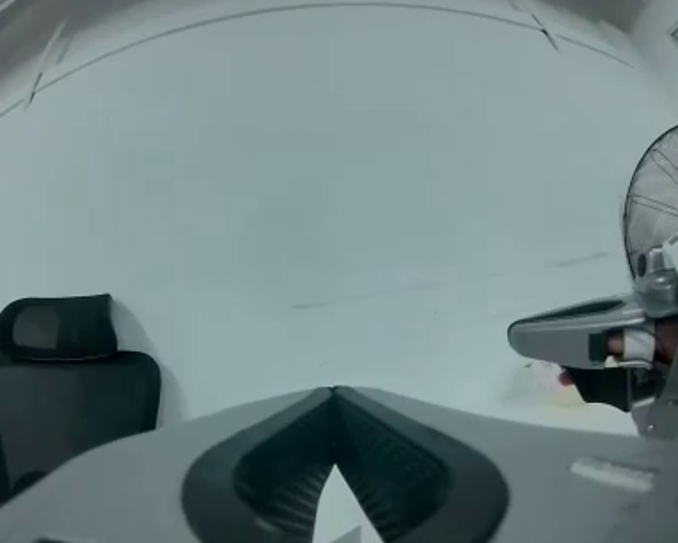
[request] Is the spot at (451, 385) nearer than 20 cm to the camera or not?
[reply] No.
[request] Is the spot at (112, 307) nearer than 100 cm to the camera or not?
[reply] Yes.
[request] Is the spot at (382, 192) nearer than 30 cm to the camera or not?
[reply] No.
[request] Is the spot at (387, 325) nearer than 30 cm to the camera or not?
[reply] No.
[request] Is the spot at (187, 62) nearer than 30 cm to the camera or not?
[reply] No.
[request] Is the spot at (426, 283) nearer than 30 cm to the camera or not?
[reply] No.
